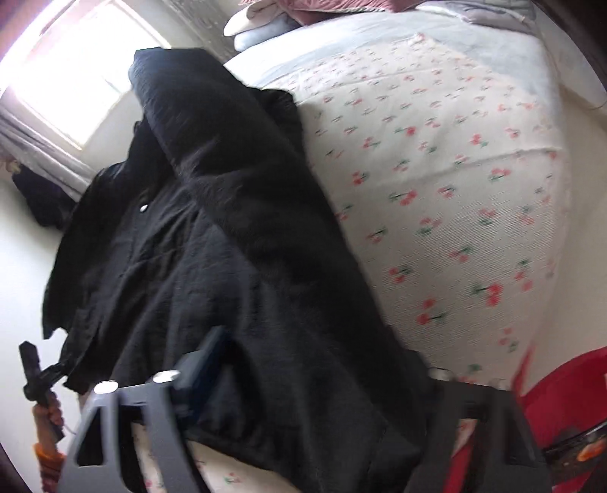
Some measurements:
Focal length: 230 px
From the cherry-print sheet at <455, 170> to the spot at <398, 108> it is 12 centimeters.
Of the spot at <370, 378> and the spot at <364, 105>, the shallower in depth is the spot at <370, 378>.
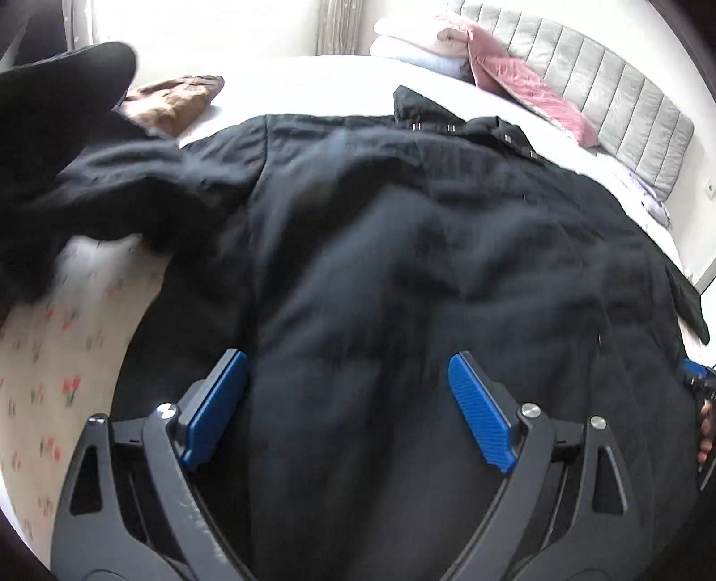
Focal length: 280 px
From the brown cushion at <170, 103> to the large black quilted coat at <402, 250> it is 39 centimeters.
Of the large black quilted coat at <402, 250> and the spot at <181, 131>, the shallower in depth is the large black quilted coat at <402, 250>.
